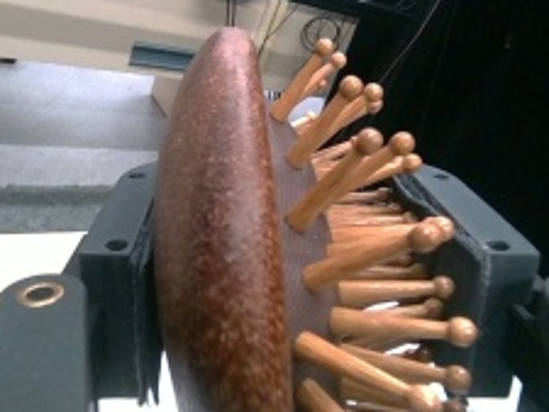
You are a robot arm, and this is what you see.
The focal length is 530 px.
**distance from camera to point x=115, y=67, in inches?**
53.3in or so.

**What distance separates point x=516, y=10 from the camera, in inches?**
The camera is 51.0in from point x=516, y=10.

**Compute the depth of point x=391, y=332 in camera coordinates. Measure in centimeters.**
8.9cm or so.

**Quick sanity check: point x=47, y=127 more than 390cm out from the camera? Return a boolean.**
False

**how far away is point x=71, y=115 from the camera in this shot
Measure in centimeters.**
Looks like 171.1cm.

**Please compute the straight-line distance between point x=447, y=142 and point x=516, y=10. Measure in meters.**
~0.363m

